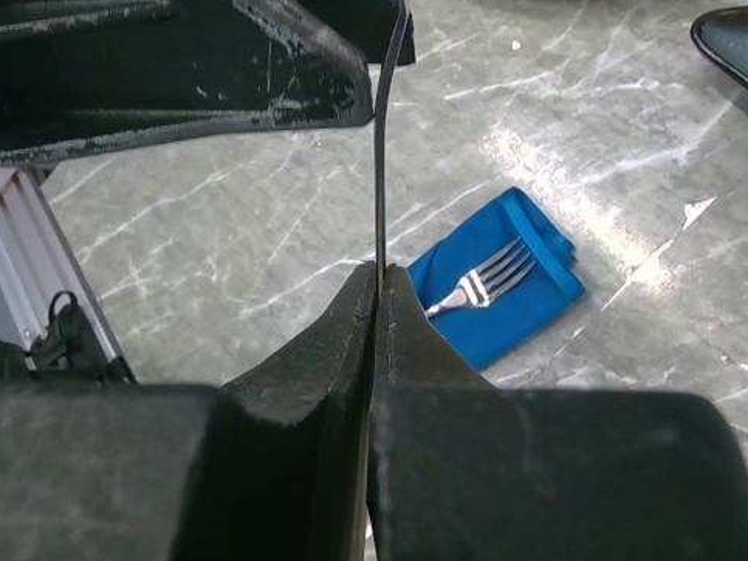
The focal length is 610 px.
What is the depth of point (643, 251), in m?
0.386
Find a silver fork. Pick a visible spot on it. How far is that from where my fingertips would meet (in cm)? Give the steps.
Where the fingertips would meet: at (380, 281), depth ≈ 14.9 cm
Silver fork: at (505, 270), depth ≈ 40.6 cm
Forward = object depth - fingertip depth = 40.6 - 14.9 = 25.7 cm
Right of the fingertips ≈ 7.4 cm
Down from the fingertips ≈ 2.4 cm
Distance = √(forward² + right² + down²) = √(25.7² + 7.4² + 2.4²) = 26.9 cm
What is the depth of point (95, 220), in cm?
61.6
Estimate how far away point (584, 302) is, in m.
0.395
